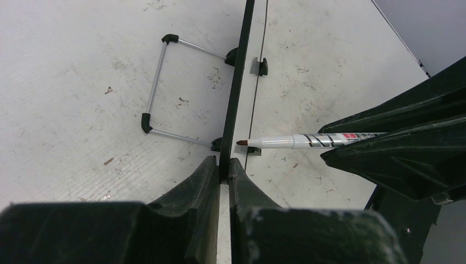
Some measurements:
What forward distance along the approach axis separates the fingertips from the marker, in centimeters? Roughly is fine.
1 cm.

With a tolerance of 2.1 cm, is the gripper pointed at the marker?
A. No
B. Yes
A

